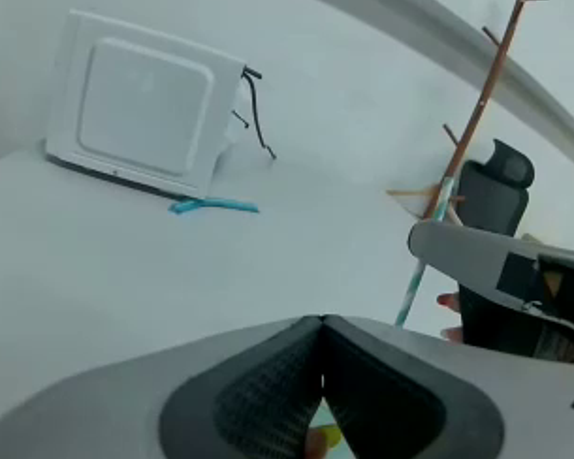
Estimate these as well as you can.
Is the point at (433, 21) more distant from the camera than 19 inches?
Yes.
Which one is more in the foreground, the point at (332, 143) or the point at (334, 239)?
The point at (334, 239).
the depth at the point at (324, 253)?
19.6 inches.
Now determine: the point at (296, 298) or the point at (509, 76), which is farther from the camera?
The point at (509, 76).
